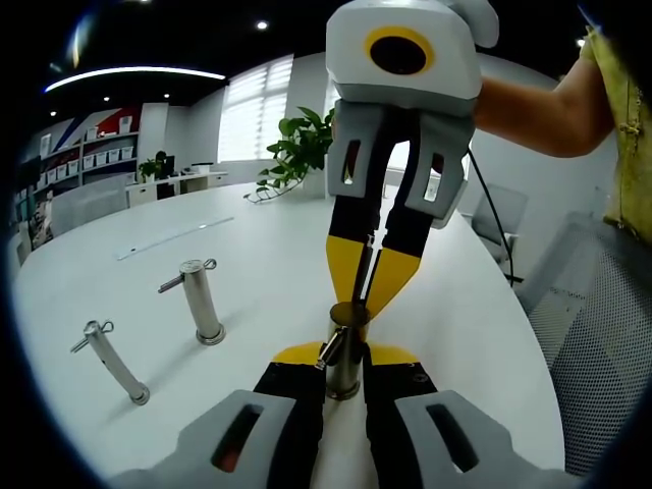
Tell me if the thin cotter pin at (330,348) is nearer to the camera than 0.04 m.
No
Need depth of the spot at pixel (483,233) from the camera.
1.523 m
Find the depth of the spot at pixel (366,314).
0.104 m
Find the depth of the thick metal pin at (344,374).
0.106 m
From the camera's point of view, how much farther is the spot at pixel (236,126) than the spot at pixel (366,203)?
2.911 m
Say whether the spot at pixel (507,162) is located less than 0.64 m from the camera that shot this.
No
how far away is the spot at pixel (310,77) from the camera in this shot
2.208 m
Would the spot at pixel (256,325) be more than 0.092 m from the camera in this shot?
Yes
